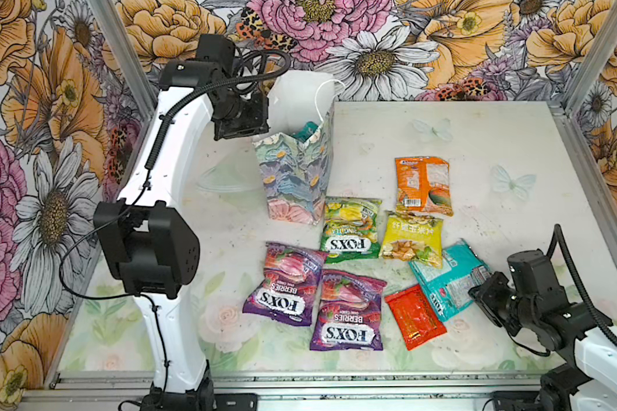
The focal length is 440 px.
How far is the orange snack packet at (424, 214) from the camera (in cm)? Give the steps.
Real span ≈ 12.2 cm
Edge pixels: (397, 212), (451, 216)
Span in the image = √((451 − 397)² + (216 − 212)²) = 54 px
Depth = focal length × real span ÷ span in the image = 440 × 12.2 ÷ 54 = 99.4 cm
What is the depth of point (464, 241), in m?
0.962
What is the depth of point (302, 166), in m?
0.855
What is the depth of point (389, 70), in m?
1.192
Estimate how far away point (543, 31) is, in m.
1.103
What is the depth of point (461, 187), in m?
1.058
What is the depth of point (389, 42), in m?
1.120
